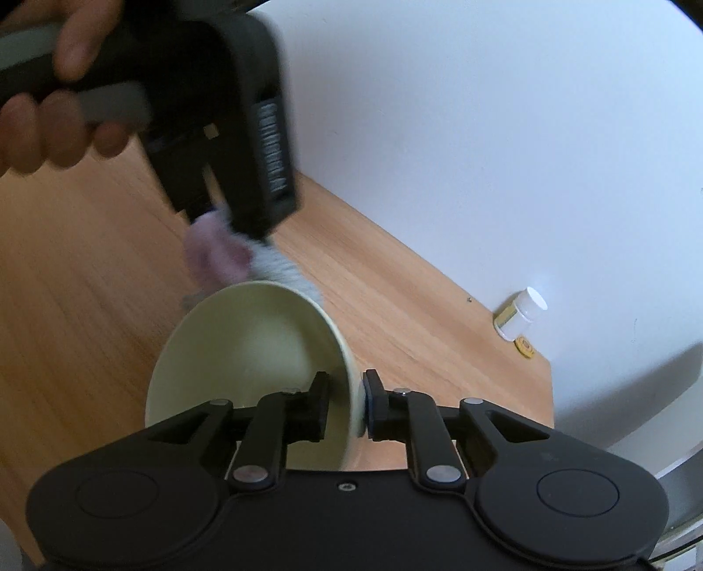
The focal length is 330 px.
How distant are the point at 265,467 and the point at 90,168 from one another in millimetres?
474

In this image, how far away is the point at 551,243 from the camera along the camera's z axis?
0.354m

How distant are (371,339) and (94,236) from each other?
1.054 feet

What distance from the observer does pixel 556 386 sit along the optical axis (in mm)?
439

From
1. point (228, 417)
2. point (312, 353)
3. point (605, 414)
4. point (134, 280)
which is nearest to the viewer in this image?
point (228, 417)

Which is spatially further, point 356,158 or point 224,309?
point 356,158

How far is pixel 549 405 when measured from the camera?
43.0 cm

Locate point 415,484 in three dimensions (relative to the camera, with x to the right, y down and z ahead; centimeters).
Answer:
(1.2, 3.4, 5.5)

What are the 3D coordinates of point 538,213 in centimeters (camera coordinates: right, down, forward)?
(22.7, -11.4, 34.5)

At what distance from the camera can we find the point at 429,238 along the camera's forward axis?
42.8cm

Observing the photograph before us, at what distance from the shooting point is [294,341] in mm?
156

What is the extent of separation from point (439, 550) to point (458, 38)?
0.440m

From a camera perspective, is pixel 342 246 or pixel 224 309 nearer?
pixel 224 309

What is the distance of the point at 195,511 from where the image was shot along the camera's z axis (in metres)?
0.043

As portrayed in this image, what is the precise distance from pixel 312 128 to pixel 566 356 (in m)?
0.495

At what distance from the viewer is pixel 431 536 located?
0.041 m

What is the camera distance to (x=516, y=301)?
0.414 m

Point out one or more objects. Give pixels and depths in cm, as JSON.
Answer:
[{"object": "pale green bowl", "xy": [246, 352], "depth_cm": 16.0}, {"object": "white-capped pill bottle", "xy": [521, 314], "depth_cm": 41.6}, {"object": "wooden table", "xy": [88, 286], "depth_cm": 22.6}, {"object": "small yellow disc", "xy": [525, 347], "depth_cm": 46.6}]
